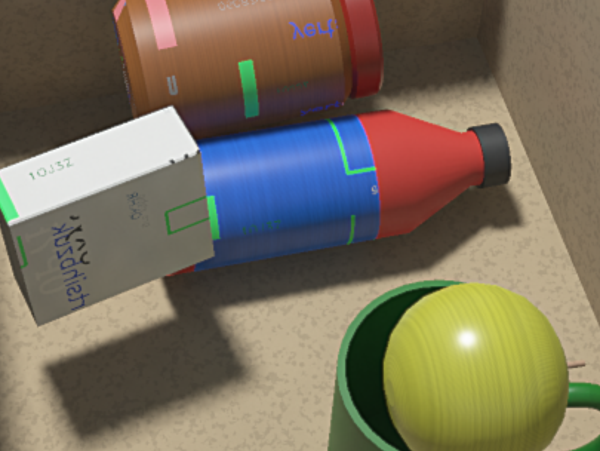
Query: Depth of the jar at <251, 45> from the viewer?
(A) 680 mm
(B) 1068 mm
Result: A
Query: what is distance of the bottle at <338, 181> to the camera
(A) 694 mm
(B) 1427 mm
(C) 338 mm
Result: A
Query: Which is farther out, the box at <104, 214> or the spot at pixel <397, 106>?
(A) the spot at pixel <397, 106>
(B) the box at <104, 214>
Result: A
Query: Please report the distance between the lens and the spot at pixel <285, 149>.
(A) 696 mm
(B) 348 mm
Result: A
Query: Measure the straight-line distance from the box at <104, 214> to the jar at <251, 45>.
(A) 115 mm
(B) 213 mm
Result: A
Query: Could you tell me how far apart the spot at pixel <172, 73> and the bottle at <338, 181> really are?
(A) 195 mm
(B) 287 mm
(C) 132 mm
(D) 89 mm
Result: D
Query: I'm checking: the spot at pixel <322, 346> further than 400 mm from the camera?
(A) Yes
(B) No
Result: A
